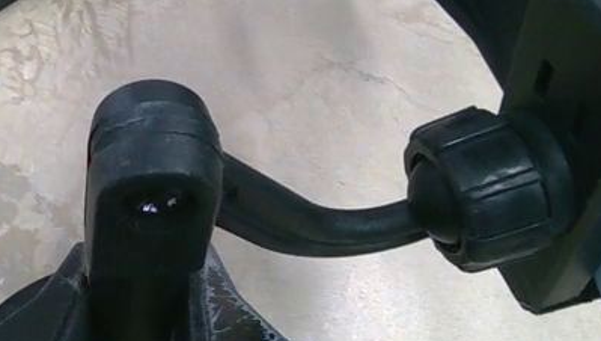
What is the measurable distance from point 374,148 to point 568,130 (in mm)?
197

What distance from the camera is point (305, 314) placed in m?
0.253

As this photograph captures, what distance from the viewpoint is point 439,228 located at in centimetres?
13.3

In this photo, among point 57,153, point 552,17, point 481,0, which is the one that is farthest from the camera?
point 57,153

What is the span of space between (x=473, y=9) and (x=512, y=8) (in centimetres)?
1.5

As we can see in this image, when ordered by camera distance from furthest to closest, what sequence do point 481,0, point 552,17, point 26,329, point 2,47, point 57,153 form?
point 2,47, point 57,153, point 481,0, point 552,17, point 26,329

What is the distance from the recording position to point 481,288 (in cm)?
28.8

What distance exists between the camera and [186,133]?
3.43 inches

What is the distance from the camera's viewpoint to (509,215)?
0.125m

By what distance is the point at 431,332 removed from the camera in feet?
0.875

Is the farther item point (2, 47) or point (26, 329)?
point (2, 47)

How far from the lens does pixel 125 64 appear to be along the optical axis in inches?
11.69

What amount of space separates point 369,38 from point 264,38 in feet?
0.203

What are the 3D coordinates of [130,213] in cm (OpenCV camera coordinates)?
(-2.3, 0.6, 8.6)

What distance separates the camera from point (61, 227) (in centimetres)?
23.8

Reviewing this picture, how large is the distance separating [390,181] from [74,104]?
14.7 cm

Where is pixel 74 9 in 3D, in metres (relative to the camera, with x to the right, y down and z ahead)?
(-0.112, -0.080, 0.307)

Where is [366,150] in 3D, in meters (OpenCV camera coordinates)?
(0.029, -0.010, 0.313)

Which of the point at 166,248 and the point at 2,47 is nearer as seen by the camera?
the point at 166,248

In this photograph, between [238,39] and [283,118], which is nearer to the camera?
[283,118]

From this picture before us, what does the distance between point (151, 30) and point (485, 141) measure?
0.226m

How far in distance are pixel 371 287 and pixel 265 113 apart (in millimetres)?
93

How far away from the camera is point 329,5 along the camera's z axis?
1.215 ft
